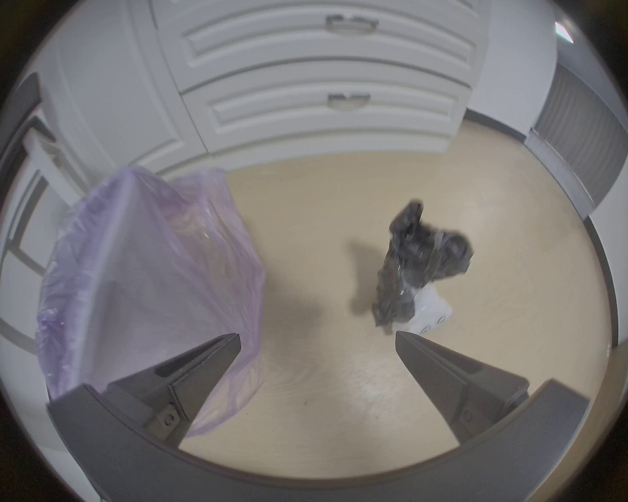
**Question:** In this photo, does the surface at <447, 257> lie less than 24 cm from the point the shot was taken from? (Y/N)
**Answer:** Y

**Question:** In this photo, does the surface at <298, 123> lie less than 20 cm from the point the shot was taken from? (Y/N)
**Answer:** N

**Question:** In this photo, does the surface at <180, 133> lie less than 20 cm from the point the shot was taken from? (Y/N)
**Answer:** N

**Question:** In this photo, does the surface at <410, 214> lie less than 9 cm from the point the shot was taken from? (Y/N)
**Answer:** N

